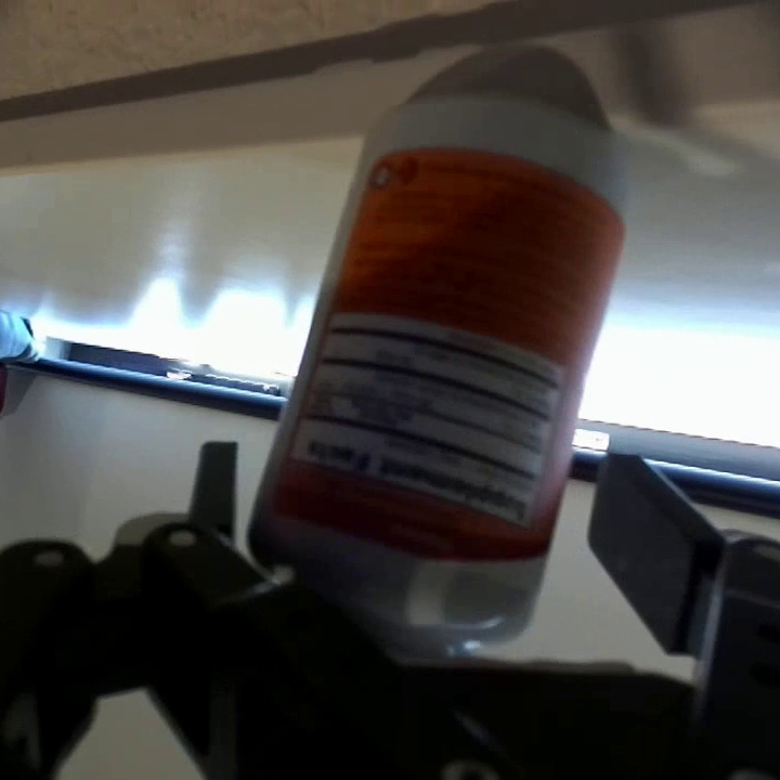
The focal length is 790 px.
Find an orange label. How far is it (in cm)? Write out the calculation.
Position in the image: (427, 464)
Edge pixels: (403, 548), (501, 156)
Apparent size = sqrt((501 - 403)^2 + (548 - 156)^2) = 404 px
True size ≈ 6.7 cm
Distance from the camera = focal length * true size / apparent size = 790 * 6.7 / 404 = 13.1 cm
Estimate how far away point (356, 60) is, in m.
0.172
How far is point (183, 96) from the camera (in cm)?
20.1
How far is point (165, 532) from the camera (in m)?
0.119
